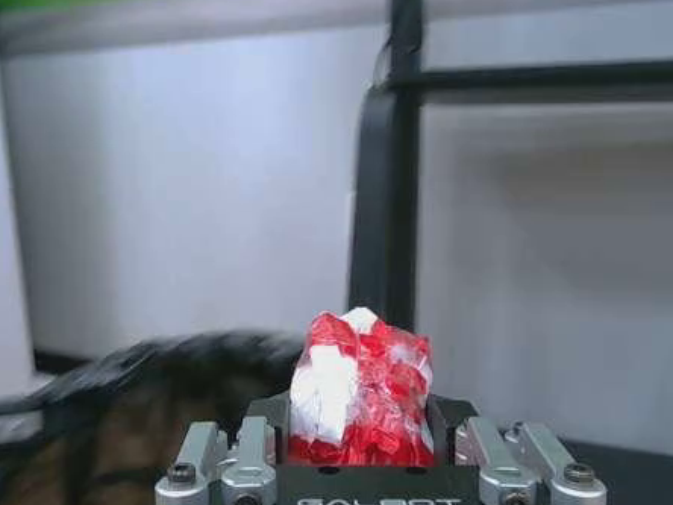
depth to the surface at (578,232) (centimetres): 86
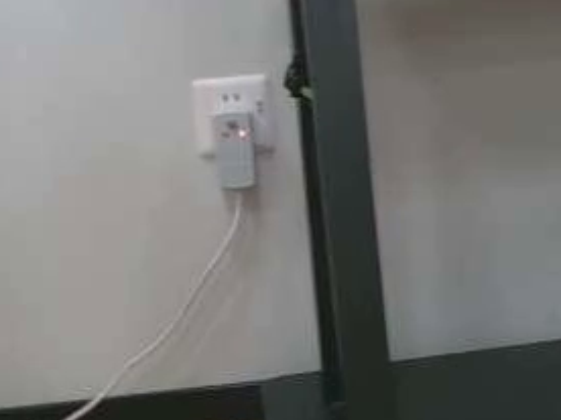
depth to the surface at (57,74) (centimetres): 90
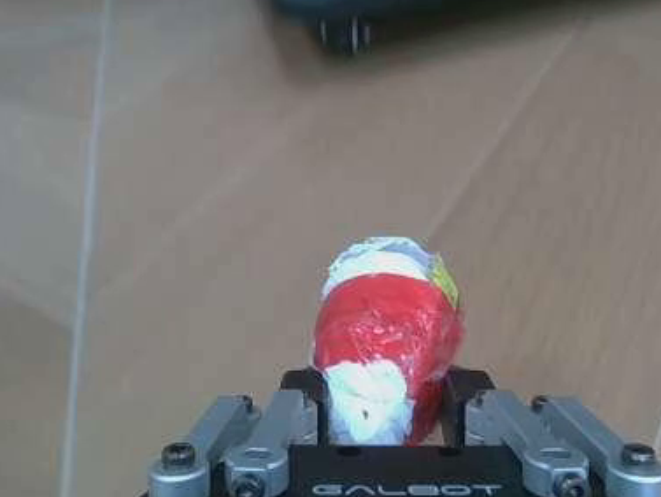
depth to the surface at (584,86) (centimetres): 46
